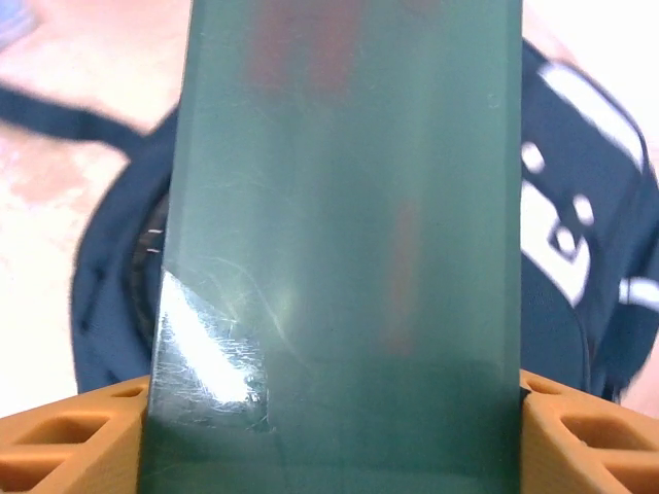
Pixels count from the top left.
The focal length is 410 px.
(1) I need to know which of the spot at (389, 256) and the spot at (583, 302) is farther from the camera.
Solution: the spot at (583, 302)
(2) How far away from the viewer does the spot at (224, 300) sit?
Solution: about 0.070 m
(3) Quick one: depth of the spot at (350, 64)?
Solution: about 0.077 m
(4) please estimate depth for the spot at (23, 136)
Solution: about 0.271 m
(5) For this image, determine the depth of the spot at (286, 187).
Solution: about 0.073 m
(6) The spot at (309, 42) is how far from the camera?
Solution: about 0.077 m
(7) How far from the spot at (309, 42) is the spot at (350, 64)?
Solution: about 0.009 m
